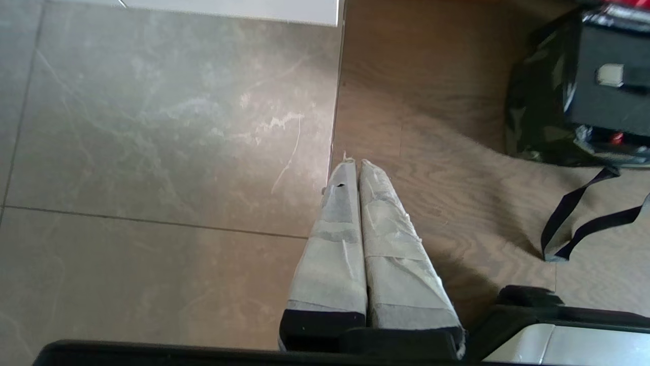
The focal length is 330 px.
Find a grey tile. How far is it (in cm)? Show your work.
Pixel: (179, 115)
Endpoints: (28, 101), (331, 133)
Size in pixels = sqrt((331 - 28)**2 + (133 - 101)**2) = 305 px
Actual size ~ 60.9 cm
Depth = focal length * actual size / size in pixels = 330 * 60.9 / 305 = 65.9 cm
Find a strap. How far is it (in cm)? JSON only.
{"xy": [623, 217], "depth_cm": 59.2}
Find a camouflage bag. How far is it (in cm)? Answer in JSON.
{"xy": [579, 88], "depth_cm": 48.6}
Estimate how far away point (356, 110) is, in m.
0.634
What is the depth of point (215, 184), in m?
0.617
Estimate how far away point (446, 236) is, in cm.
61.3
